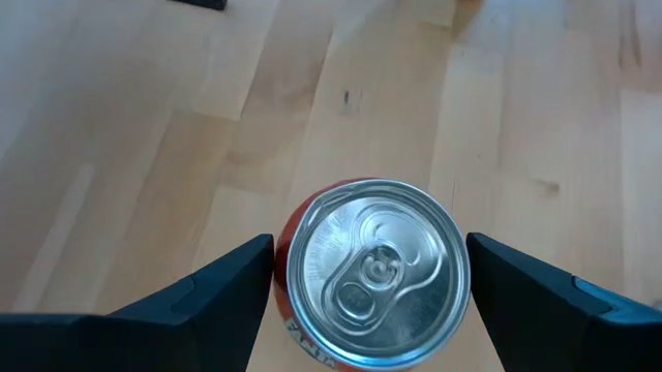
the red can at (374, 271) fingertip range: 1.4 centimeters.
